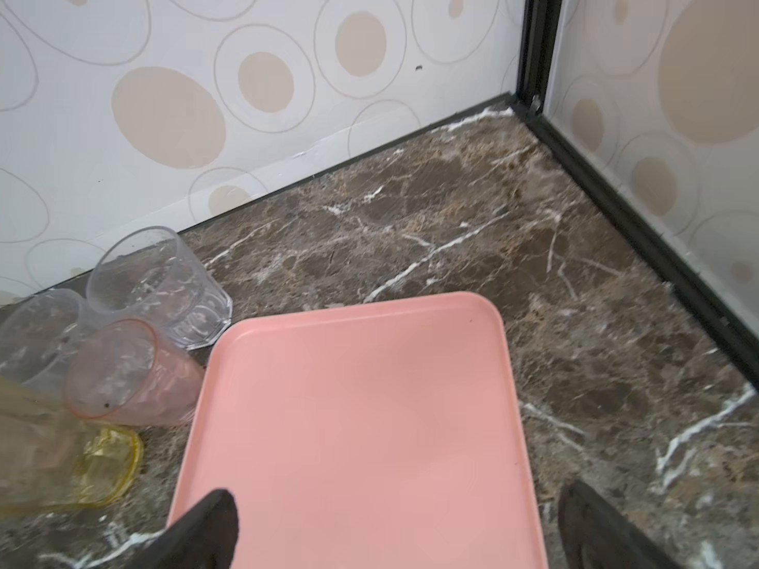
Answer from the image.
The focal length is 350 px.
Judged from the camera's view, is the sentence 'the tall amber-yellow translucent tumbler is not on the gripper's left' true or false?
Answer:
false
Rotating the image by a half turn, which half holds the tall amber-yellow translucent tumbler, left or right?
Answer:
right
